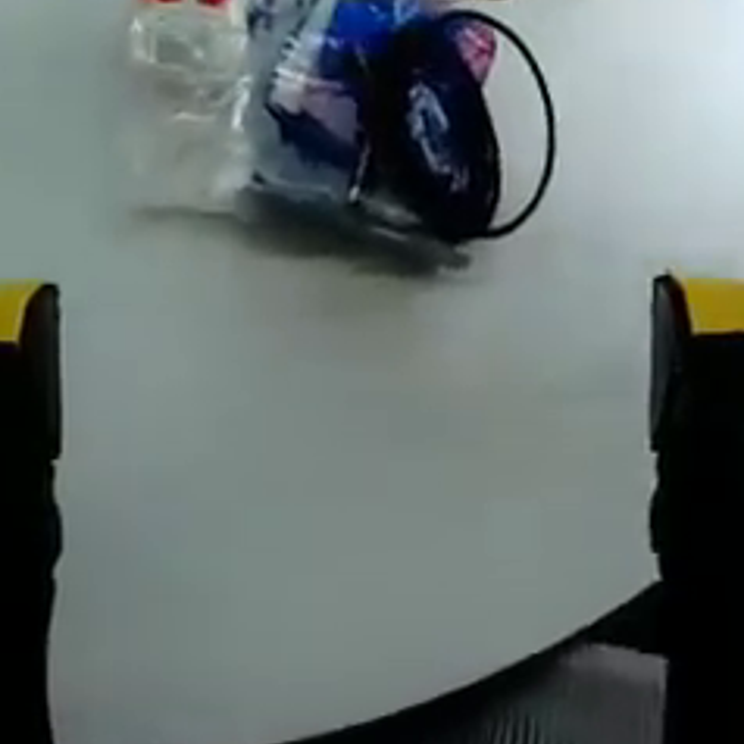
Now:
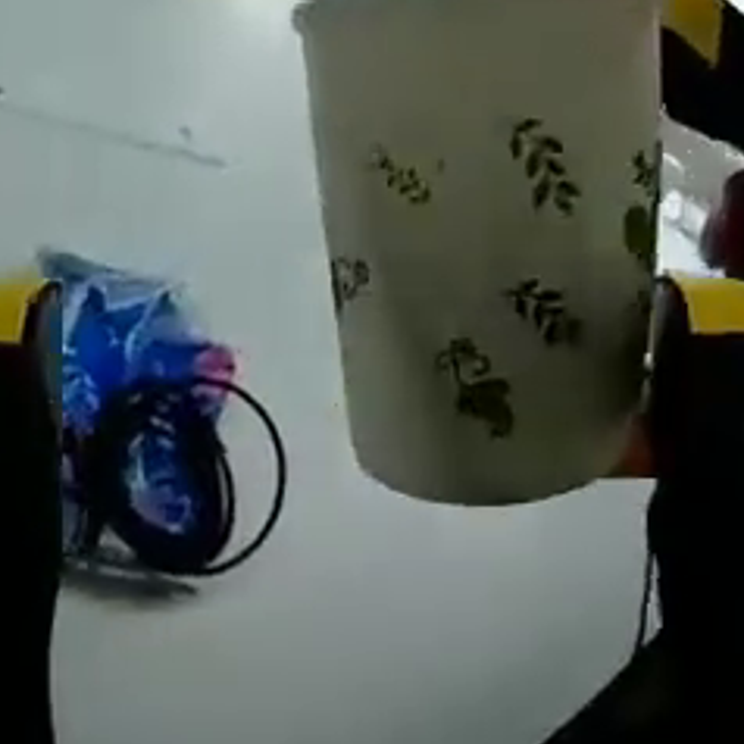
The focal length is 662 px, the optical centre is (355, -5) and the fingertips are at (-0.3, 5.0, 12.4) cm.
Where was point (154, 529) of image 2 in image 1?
[438, 188]
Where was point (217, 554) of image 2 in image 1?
[495, 215]
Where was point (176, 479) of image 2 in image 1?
[450, 140]
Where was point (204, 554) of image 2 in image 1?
[482, 215]
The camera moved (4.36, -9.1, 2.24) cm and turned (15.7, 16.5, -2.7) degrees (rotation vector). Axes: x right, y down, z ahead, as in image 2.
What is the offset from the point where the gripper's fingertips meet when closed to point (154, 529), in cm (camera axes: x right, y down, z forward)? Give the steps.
Same point in image 1: (438, 188)
Lens distortion: too large to triangulate
Depth by eye: about 21.1 cm
Right of the camera: about -8.9 cm
Down from the camera: about 23.7 cm
Offset = (right, down, depth) - fingertips = (-8.9, 23.7, 21.1) - (-0.3, 5.0, 12.4) = (-8.6, 18.7, 8.7) cm
Between the fingers? no
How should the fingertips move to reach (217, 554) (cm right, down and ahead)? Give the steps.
Same point in image 1: (495, 215)
Lens distortion: too large to triangulate
Depth by eye: about 23.4 cm
Right of the camera: about -6.9 cm
Down from the camera: about 27.7 cm
Offset = (right, down, depth) - fingertips = (-6.9, 27.7, 23.4) - (-0.3, 5.0, 12.4) = (-6.6, 22.7, 11.0) cm
Between the fingers? no
